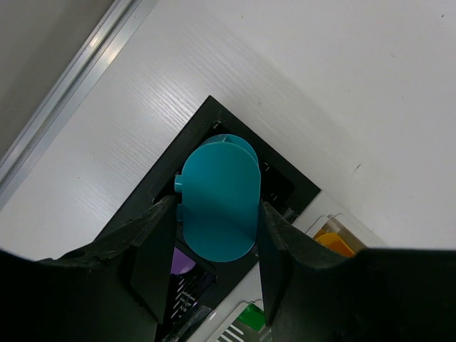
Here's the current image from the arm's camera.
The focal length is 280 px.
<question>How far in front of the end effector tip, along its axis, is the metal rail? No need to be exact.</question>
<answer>18 cm</answer>
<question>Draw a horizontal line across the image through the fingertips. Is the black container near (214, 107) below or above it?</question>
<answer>above</answer>
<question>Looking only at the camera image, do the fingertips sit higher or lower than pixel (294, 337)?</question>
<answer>higher</answer>
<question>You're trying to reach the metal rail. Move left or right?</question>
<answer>left</answer>
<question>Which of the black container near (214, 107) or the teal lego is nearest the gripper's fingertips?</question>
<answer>the teal lego</answer>
